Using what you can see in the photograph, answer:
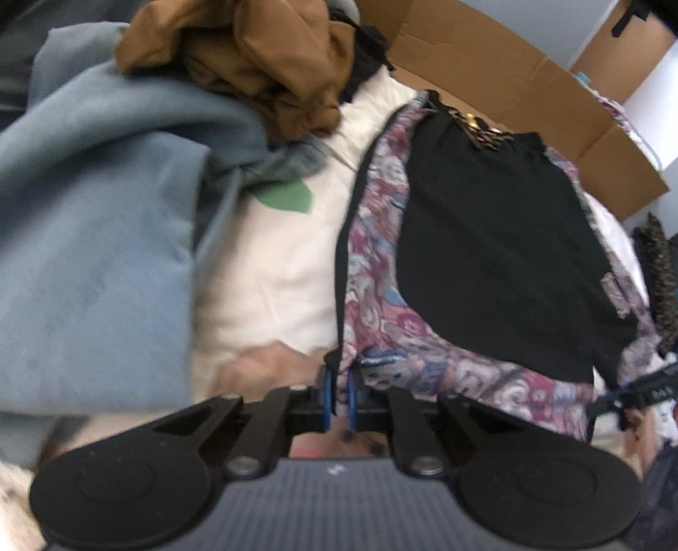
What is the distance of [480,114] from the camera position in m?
0.557

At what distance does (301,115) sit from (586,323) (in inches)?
15.77

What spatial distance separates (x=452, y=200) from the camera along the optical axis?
315mm

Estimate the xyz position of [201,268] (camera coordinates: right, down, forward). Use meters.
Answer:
(-0.086, -0.018, 0.189)

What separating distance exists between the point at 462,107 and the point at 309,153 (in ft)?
1.581

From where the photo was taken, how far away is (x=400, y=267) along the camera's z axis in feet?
0.855

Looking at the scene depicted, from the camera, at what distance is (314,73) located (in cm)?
19.5

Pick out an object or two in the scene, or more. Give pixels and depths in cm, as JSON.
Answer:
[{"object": "cream bedsheet", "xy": [276, 254], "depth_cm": 24.0}, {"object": "shorts", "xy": [500, 254], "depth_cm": 29.7}]

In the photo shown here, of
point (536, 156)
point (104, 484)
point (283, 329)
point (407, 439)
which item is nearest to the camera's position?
point (104, 484)

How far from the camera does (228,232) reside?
23.9 centimetres

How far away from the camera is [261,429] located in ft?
0.243

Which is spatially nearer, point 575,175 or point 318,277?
point 318,277

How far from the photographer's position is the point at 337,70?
31.6 cm

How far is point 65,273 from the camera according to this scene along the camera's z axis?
128 millimetres

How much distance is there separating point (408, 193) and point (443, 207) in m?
0.041

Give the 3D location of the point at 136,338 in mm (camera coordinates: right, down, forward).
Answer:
(-101, 22, 135)

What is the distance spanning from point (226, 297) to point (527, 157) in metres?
0.516

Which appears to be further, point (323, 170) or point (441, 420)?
point (323, 170)
